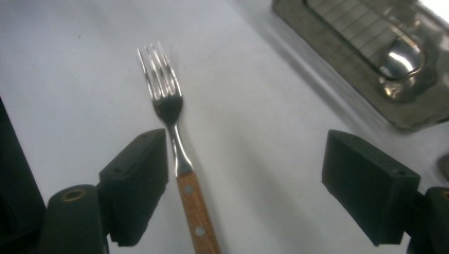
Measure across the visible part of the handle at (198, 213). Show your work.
True span ≈ 1.4 cm
Edge pixels: (187, 217), (207, 211)
Apparent span = sqrt((207 - 187)^2 + (217 - 211)^2) = 21 px
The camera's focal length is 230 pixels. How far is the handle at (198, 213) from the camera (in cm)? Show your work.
Distance from the camera = focal length * true span / apparent span = 230 * 1.4 / 21 = 15.3 cm
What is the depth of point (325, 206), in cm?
15.4
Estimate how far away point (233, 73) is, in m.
0.186
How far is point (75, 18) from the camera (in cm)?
21.4
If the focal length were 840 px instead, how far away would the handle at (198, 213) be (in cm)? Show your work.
Distance from the camera = focal length * true span / apparent span = 840 * 1.4 / 21 = 56.0 cm
